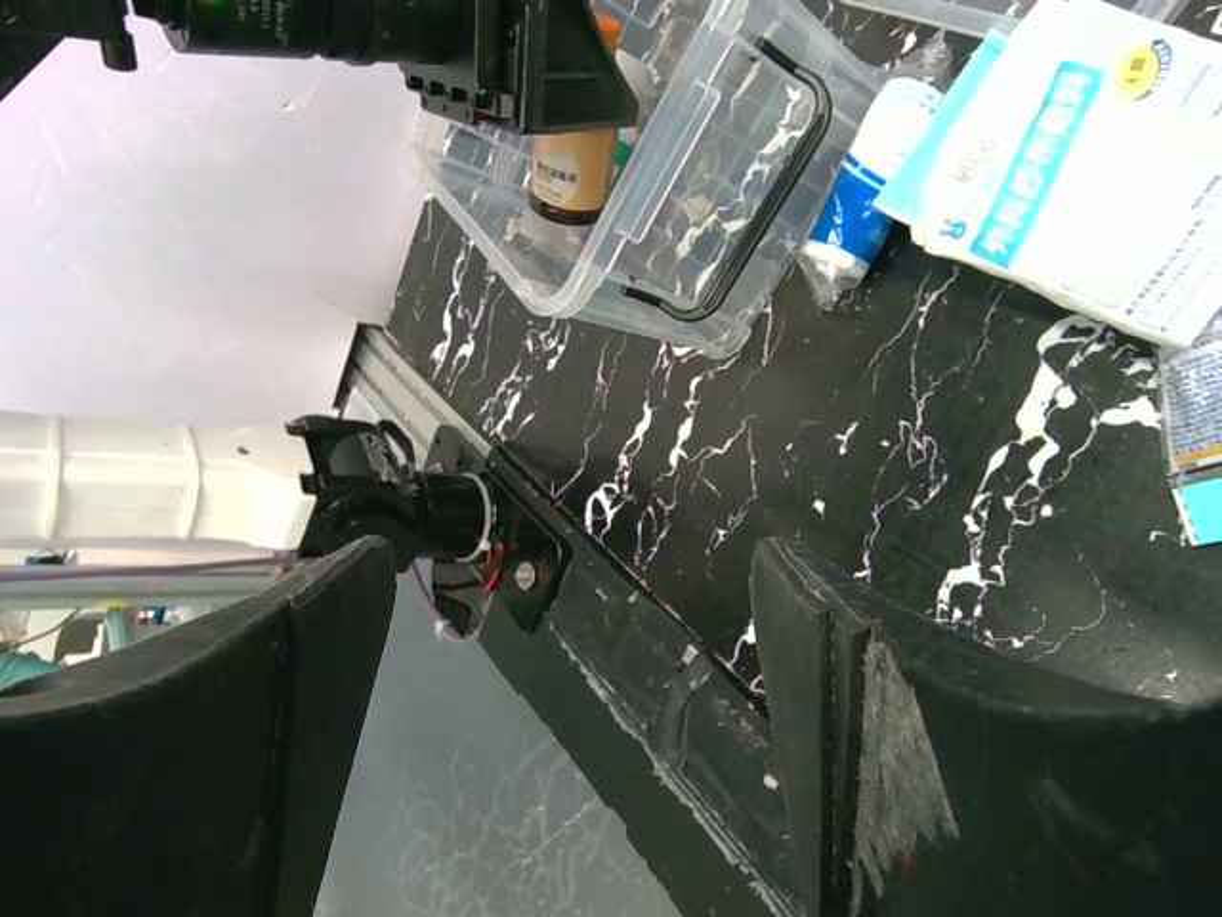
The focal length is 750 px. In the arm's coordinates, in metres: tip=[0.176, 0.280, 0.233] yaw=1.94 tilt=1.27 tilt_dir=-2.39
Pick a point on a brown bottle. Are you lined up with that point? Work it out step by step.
Brown bottle: pixel (569, 163)
Going straight down, the gripper lands at: (1008, 583)
Offset right in the picture ≈ -0.155 m
Offset up in the picture ≈ 0.219 m
Picture right, in the arm's axes = (cos(yaw), sin(yaw)) = (cos(1.94), sin(1.94)) = (-0.361, 0.933)
Picture up, in the arm's axes = (-sin(yaw), cos(yaw)) = (-0.933, -0.361)
Move = offset right * picture right + offset up * picture up = -0.155 * (-0.361, 0.933) + 0.219 * (-0.933, -0.361) = (-0.148, -0.224) m
New position = tip + move = (0.176, 0.280) + (-0.148, -0.224) = (0.028, 0.056) m
Distance to move = sqrt((-0.148)^2 + (-0.224)^2) = 0.268 m
Lined up (within 0.02 m)? 0.268 >= 0.02, so no
